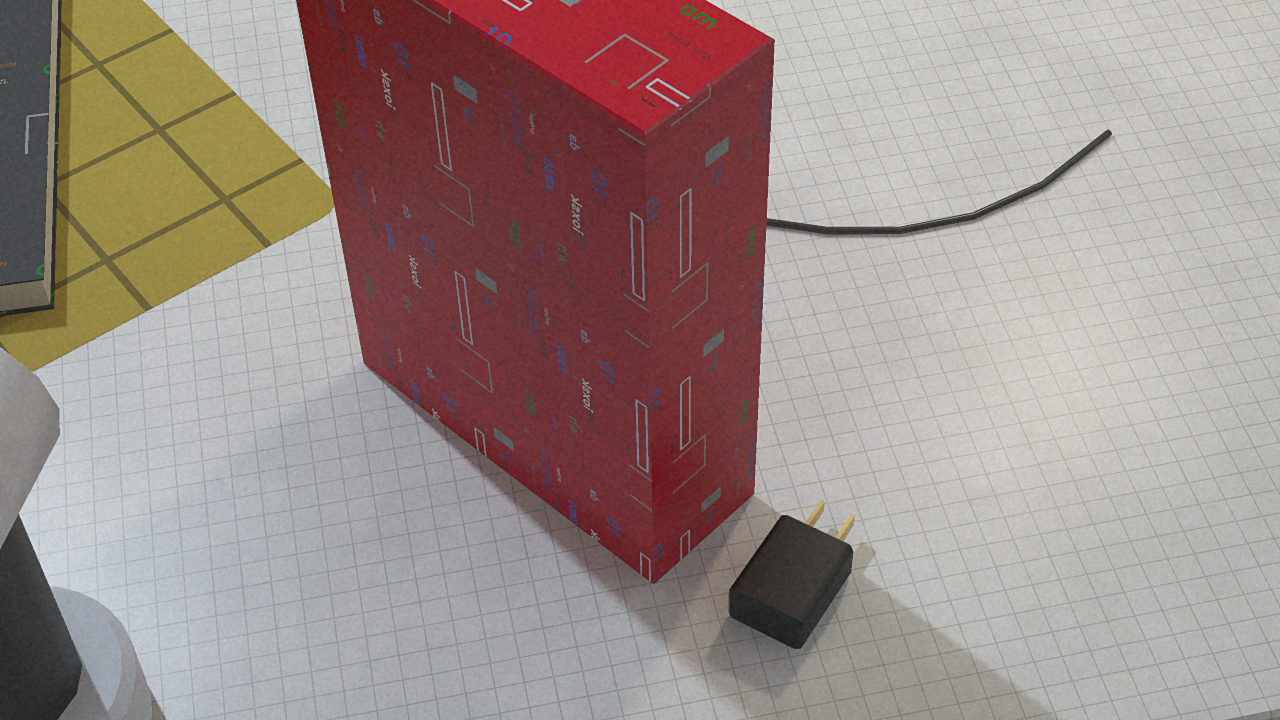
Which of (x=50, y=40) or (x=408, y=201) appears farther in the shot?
(x=50, y=40)

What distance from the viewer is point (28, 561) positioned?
24.31 inches

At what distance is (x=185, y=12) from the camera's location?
0.956 meters

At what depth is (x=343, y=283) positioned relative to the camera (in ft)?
2.745

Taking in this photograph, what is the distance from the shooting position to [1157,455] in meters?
0.769

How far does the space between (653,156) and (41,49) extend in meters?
0.446

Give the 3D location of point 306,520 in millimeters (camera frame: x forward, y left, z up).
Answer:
(755, 127, -61)

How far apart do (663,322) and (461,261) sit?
95 mm

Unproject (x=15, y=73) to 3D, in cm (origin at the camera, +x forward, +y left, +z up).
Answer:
(90.0, 28.4, 13.0)

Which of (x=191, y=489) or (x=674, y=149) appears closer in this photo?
(x=674, y=149)

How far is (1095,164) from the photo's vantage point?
87.6 cm

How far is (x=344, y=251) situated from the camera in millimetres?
755

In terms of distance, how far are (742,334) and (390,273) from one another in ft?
0.469

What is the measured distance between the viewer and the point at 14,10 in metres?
0.929

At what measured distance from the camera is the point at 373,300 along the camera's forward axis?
76.3 centimetres

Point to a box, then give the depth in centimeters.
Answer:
(561, 241), 63.2 centimeters

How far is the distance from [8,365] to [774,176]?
1.275 feet

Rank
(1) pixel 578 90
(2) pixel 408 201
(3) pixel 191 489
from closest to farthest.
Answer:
1. (1) pixel 578 90
2. (2) pixel 408 201
3. (3) pixel 191 489
